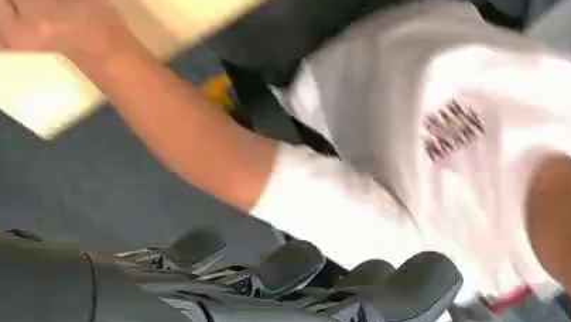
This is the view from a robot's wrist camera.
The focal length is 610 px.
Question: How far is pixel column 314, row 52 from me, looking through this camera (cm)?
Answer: 107.5 cm.

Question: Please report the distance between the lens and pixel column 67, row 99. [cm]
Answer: 66.5 cm.

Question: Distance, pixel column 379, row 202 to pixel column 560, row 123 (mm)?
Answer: 268 mm.

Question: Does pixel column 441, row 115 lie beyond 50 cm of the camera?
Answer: Yes.

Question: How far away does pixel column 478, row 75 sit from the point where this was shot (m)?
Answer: 0.857 m.

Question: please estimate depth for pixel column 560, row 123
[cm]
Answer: 82.4 cm.

